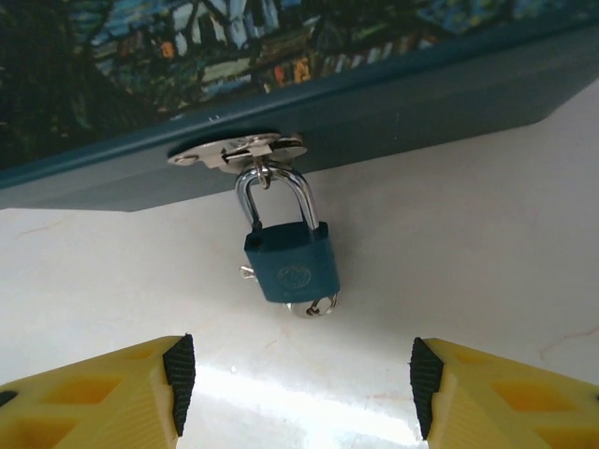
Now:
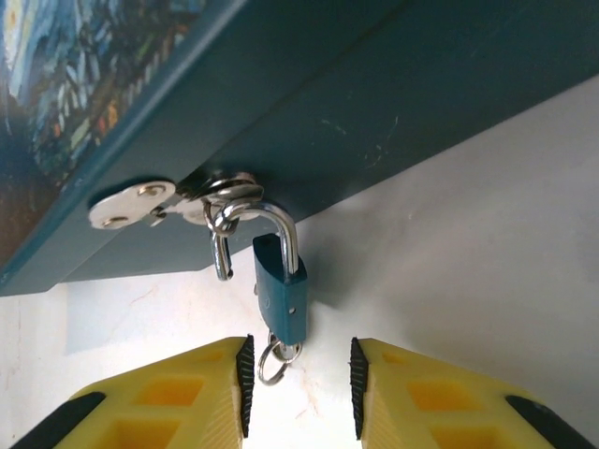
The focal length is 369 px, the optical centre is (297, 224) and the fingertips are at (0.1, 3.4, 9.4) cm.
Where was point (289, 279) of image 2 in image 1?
[313, 236]
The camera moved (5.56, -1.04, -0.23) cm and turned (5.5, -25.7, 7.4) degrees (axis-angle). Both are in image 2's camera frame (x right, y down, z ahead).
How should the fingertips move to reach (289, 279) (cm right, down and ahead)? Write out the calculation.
Same point in image 1: (313, 236)
Lens distortion: small
With the camera's turn undone = (313, 236) rotated by (-5.5, 25.7, -7.4) degrees = (500, 262)
Parallax in x = 500 - 289 = 211 px
Pixels from centre = 500 - 297 = 203 px
Depth = (focal length · move right - pixels from centre · move ahead) / parallax = (369 · 5.56 - 203 · (-0.23)) / 211 = (2051.64 - (-46.69)) / 211 = 2098.33 / 211 = 9.9 cm
Right of the camera = (x - centre x) · depth / focal length = (289 - 297) · 9.9 / 369 = -0.2 cm
Down from the camera = (y - centre y) · depth / focal length = (279 - 224) · 9.9 / 369 = 1.5 cm
From the fingertips = (right, down, depth) - fingertips = (-0.2, 1.5, 9.9) - (0.1, 3.4, 9.4) = (-0.3, -1.9, 0.5) cm
If I closed now, would that point be between the fingertips? maybe
